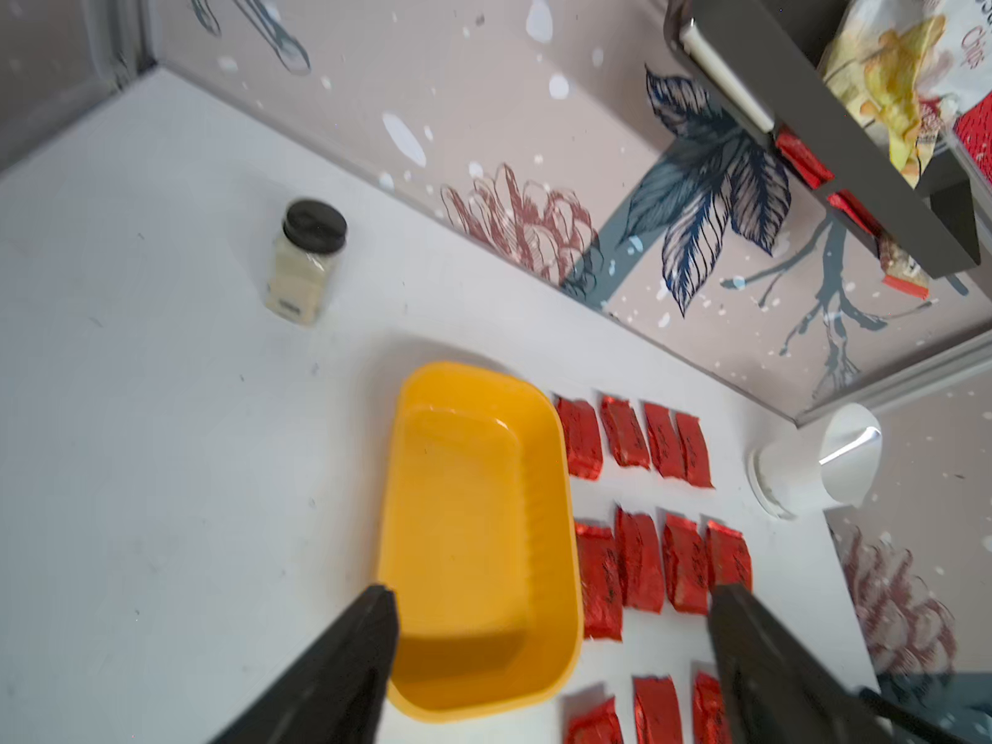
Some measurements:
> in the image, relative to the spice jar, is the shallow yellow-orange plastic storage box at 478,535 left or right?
right
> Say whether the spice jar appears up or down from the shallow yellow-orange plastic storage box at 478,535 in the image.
up
